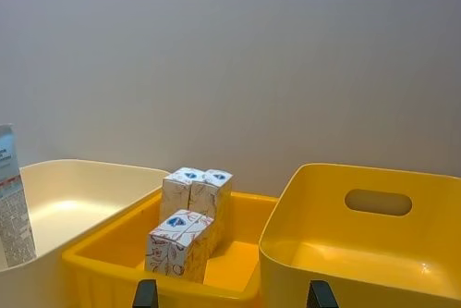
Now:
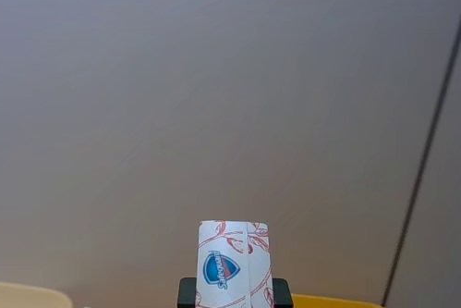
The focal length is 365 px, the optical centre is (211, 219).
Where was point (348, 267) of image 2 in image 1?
[427, 137]
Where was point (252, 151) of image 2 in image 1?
[332, 22]
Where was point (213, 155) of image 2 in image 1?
[296, 31]
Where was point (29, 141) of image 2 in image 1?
[147, 37]
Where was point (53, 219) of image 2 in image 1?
[162, 105]
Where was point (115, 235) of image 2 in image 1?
[211, 115]
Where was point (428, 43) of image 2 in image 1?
out of view
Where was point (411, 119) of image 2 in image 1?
out of view
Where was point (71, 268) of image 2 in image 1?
[175, 149]
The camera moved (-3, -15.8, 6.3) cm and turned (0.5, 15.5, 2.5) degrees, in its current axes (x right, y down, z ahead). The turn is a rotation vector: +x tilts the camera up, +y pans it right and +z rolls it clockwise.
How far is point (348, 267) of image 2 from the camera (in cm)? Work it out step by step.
Match in image 1: (427, 137)
Lens distortion: small
Without the rotation = (427, 137) rotated by (-0.5, -15.5, -2.5) degrees = (306, 143)
Shift in y = 143 - 267 = -124 px
Pixels from centre = 143 - 219 = -76 px
Depth = (focal length * move down - pixels from centre * move ahead) / shift = (365 * (-15.8) - (-76) * 6.3) / (-124) = (-5767 - (-478.8)) / (-124) = -5288.2 / (-124) = 42.6 cm
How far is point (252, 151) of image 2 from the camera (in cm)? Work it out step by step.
Match in image 1: (332, 22)
Lens distortion: small
Without the rotation = (332, 22) rotated by (-0.5, -15.5, -2.5) degrees = (221, 32)
Shift in y = 32 - 151 = -119 px
Pixels from centre = 32 - 219 = -187 px
Depth = (focal length * move down - pixels from centre * move ahead) / shift = (365 * (-15.8) - (-187) * 6.3) / (-119) = (-5767 - (-1178.1)) / (-119) = -4588.9 / (-119) = 38.6 cm
